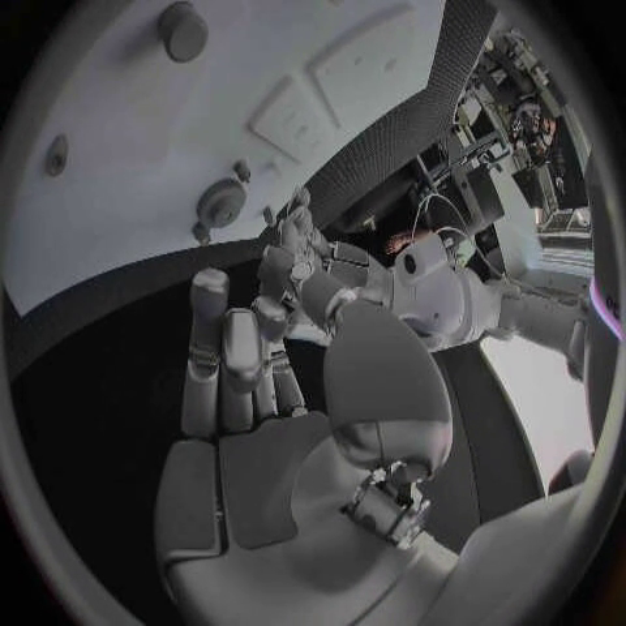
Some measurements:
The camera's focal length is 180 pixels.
(1) The spot at (407, 180) and the spot at (215, 140): which is further from the camera?
Solution: the spot at (407, 180)
(2) Is the spot at (369, 157) located more distant from the camera compared to the spot at (159, 251)? Reply YES or NO.
Solution: YES
(3) Between the spot at (369, 157) and the spot at (271, 189), what's the distance? Answer in meters.
Solution: approximately 0.235 metres
(4) how far away is the spot at (321, 137) from the camera in this shot
Answer in meters.
Solution: approximately 0.178 metres
(5) Which of the spot at (271, 189) and the spot at (222, 176) is the camera farther from?
Solution: the spot at (271, 189)
